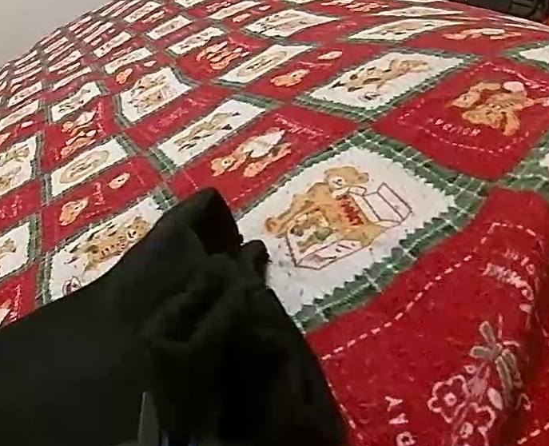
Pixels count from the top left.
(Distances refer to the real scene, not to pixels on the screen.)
### how far between the point at (459,92) and the point at (515,292)
Roughly is fine. Tell me briefly.
Close to 14 centimeters.

### Of the point at (459,92) and the point at (515,292), which has the smaller depth? Tell me briefly.
It looks like the point at (515,292) is nearer.

### The point at (240,85) closer than the point at (216,178)? Return a boolean.
false

